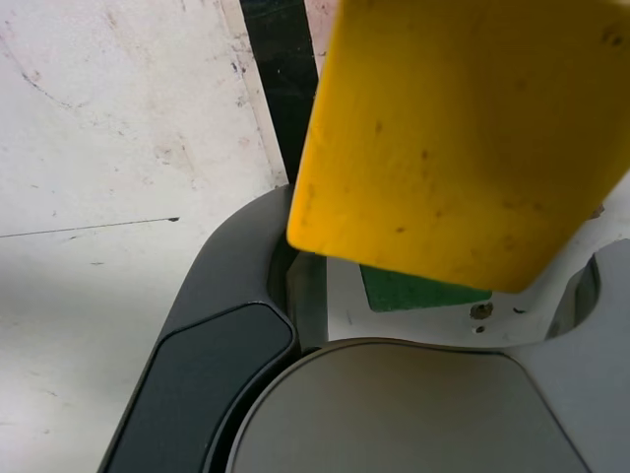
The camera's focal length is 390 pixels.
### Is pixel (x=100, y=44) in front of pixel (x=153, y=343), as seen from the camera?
Yes

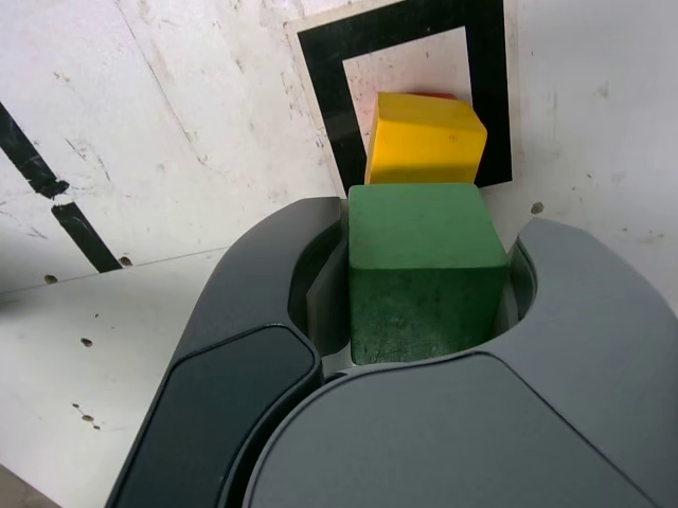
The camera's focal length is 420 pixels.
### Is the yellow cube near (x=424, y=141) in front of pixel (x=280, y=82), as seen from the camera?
Yes

